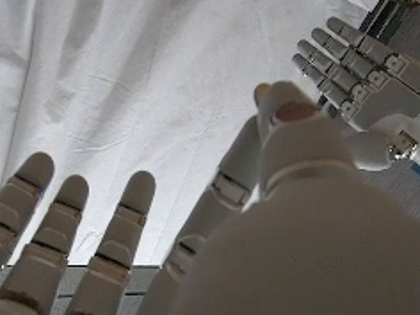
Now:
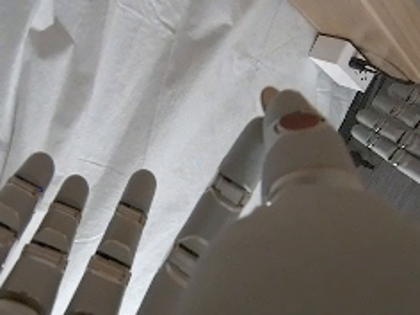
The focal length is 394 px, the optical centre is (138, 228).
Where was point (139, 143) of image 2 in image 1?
[145, 62]
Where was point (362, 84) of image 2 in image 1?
[369, 3]
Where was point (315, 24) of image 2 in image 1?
out of view
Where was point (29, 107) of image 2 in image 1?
[45, 29]
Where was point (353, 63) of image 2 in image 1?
out of view
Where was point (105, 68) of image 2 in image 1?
out of view
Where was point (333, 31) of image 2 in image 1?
out of view
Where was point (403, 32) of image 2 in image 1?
out of view
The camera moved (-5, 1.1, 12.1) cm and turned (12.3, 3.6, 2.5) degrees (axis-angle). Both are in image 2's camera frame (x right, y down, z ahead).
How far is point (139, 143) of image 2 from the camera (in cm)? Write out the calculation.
In image 1: (145, 62)
Lens distortion: small, but non-square pixels can throw off triangulation
Depth ≈ 72.4 cm
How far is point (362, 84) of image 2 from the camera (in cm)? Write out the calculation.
In image 1: (369, 3)
Lens distortion: small, but non-square pixels can throw off triangulation
Depth ≈ 84.4 cm
